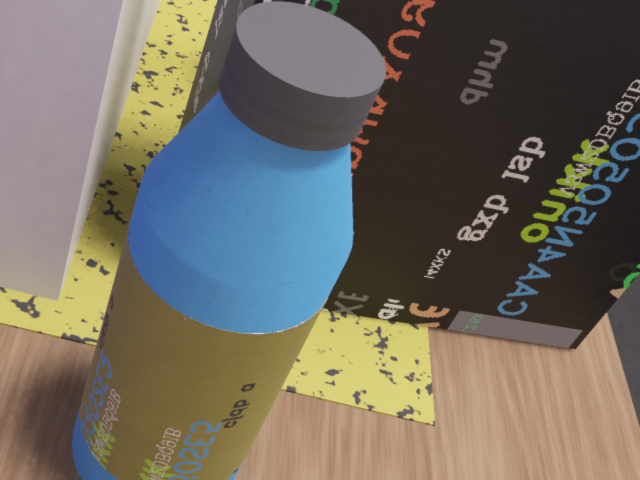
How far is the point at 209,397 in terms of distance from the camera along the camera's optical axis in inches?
8.24

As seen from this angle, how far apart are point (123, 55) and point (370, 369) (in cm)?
13.1

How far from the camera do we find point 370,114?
0.864ft

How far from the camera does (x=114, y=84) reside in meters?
0.27

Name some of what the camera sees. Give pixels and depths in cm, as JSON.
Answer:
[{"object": "bottle", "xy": [230, 253], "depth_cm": 18.1}]

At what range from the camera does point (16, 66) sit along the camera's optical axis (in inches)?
9.06

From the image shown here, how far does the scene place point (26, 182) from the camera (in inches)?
10.08

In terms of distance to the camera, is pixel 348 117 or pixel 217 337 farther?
pixel 217 337

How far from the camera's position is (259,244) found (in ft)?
0.59

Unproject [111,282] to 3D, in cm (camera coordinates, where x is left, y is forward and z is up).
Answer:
(6.9, 30.2, -1.4)

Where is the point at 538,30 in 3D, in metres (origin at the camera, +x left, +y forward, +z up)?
(-0.059, 0.248, 0.057)

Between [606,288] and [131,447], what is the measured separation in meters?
0.18

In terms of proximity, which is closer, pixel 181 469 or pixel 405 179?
pixel 181 469

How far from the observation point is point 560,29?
249mm

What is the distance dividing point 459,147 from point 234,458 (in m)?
0.11

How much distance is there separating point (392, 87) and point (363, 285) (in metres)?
0.08

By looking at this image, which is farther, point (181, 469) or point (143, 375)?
point (181, 469)

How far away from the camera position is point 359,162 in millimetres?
276
